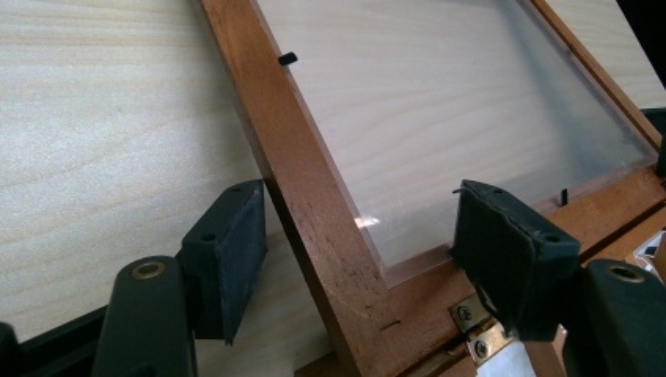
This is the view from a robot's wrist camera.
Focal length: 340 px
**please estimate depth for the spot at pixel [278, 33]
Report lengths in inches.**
Around 6 inches

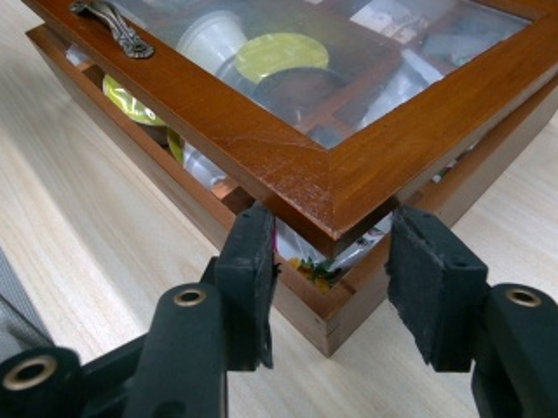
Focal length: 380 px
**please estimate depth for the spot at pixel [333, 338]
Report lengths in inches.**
Around 6 inches

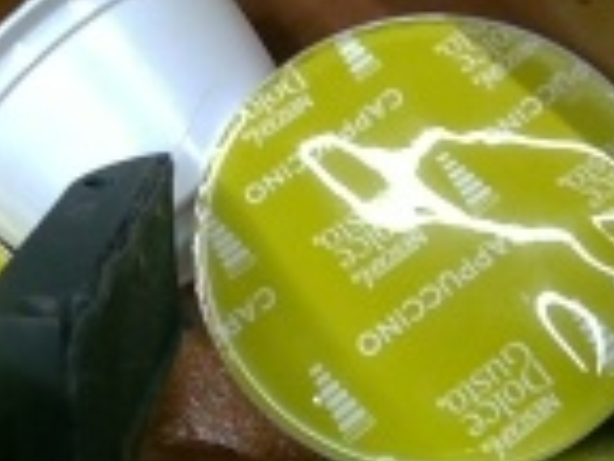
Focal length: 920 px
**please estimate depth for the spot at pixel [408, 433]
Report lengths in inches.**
Around 4 inches

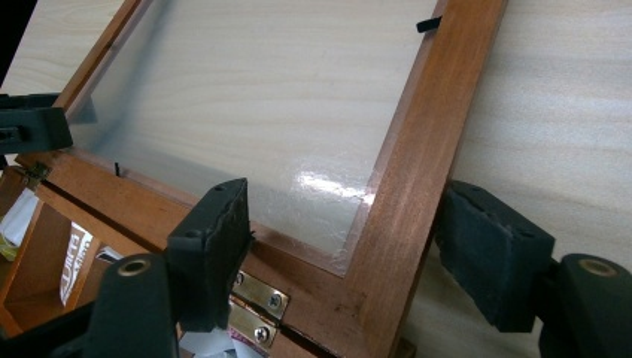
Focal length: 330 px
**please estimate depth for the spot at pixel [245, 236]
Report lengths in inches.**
Around 4 inches

